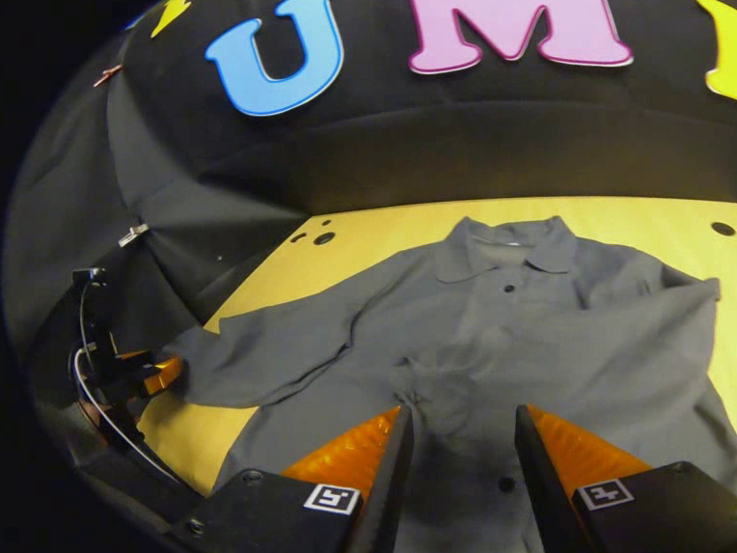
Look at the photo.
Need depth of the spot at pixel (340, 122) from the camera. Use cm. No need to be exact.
about 54 centimeters
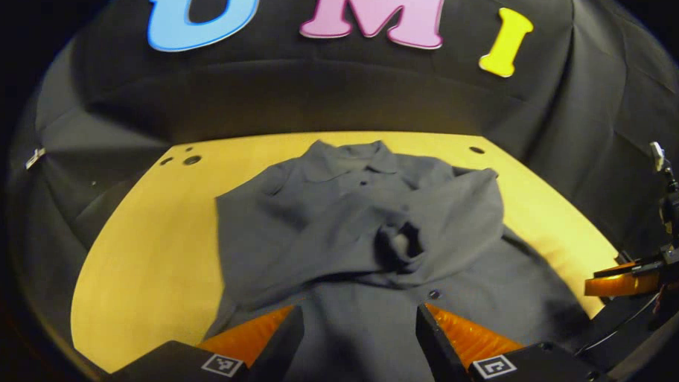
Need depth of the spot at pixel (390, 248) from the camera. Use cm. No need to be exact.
about 25 centimeters
